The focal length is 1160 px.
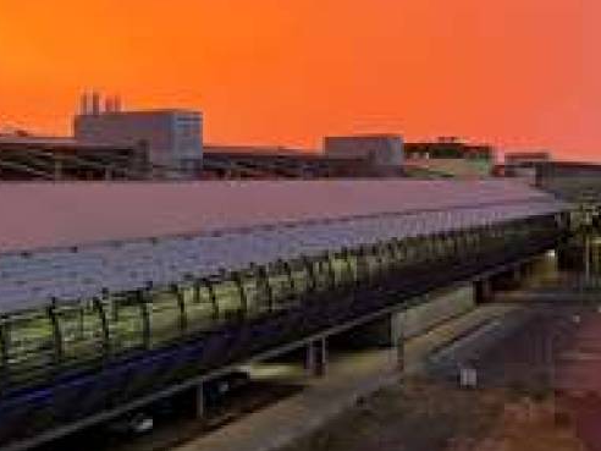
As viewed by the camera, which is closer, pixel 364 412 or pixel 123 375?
pixel 123 375

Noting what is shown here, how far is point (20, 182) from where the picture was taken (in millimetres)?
39590

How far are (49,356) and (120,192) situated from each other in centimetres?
1437

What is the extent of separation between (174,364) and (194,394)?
5.84m

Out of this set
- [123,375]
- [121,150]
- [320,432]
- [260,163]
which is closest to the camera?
[123,375]

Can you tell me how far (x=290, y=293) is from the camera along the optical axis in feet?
147

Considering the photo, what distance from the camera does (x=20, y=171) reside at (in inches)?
1885

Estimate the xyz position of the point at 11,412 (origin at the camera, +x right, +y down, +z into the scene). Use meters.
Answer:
(-6.89, 4.46, 29.13)

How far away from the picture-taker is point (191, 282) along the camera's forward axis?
37.3 m

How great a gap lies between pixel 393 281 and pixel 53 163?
1824 centimetres

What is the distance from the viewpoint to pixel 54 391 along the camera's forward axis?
30472mm

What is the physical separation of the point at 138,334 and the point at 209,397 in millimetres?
11120

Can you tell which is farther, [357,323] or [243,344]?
[357,323]

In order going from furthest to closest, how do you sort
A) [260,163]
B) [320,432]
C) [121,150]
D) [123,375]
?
[260,163]
[121,150]
[320,432]
[123,375]

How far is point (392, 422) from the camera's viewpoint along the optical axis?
141 feet

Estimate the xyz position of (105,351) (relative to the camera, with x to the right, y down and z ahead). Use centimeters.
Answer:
(-519, 335, 3216)

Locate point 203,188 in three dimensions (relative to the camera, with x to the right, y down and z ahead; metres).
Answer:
(-4.11, -1.58, 50.20)

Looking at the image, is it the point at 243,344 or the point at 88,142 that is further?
the point at 88,142

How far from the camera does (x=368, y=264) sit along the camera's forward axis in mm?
54461

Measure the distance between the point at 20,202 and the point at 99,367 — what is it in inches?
294

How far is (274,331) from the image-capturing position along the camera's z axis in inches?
1774

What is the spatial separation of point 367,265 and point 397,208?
17.2 metres

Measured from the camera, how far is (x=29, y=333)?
28986 millimetres
